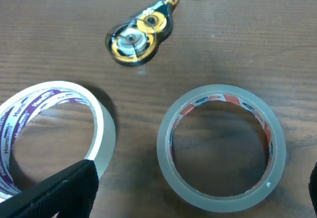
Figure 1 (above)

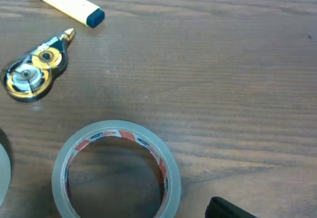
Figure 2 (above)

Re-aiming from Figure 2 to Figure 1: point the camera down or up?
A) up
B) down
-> B
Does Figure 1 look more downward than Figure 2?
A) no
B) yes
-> B
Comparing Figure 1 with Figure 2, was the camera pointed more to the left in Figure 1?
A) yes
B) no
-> A
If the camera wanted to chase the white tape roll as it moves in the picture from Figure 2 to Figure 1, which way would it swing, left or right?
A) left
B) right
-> B
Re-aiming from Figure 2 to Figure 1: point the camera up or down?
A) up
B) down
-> B
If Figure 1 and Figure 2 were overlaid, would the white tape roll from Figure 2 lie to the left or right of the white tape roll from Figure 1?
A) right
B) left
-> B
